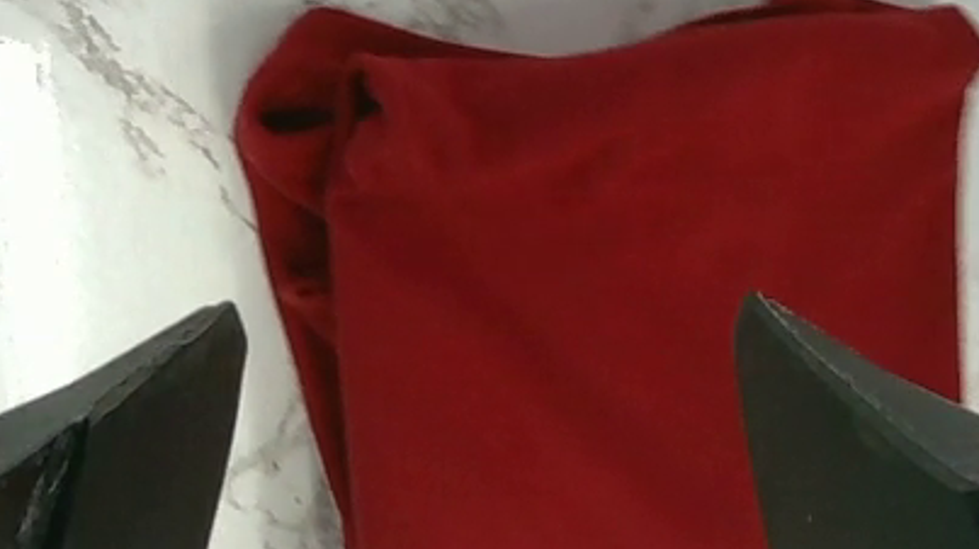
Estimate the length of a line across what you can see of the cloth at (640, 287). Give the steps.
Actual size ≈ 22.3 cm
Endpoints: (300, 368), (955, 214)
Size in pixels = √((955 − 300)² + (368 − 214)²) = 673 px
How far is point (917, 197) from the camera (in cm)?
31.9
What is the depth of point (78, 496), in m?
0.090
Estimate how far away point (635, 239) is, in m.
0.298
